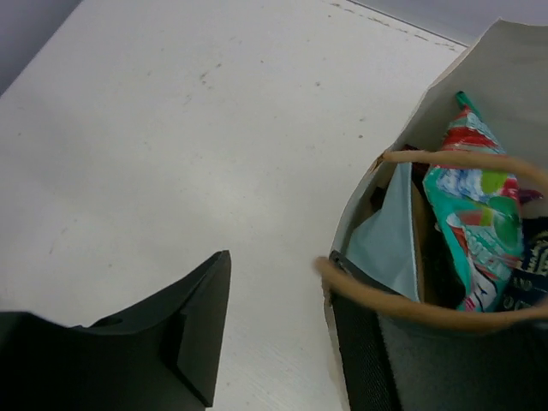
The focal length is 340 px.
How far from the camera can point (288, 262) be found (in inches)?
17.70

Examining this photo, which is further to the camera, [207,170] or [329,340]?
[207,170]

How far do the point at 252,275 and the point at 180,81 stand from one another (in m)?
0.332

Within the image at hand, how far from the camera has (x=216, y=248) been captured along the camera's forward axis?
1.524 ft

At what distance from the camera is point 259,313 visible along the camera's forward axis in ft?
1.433

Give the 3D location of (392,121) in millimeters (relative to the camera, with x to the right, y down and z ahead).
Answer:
(162, -130, 486)

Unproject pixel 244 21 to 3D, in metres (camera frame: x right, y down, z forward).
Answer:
(-0.061, -0.316, 0.559)

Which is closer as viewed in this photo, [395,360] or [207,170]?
[395,360]

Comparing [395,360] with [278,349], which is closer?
[395,360]

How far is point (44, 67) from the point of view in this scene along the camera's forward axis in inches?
22.81

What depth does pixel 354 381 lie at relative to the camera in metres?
0.097

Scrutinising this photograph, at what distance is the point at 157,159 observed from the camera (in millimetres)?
509

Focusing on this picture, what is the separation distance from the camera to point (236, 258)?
1.504 feet

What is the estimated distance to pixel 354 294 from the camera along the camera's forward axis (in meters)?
0.095

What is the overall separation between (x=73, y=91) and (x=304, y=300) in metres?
0.510

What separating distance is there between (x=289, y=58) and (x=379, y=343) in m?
0.533

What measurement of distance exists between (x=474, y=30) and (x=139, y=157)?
550 millimetres
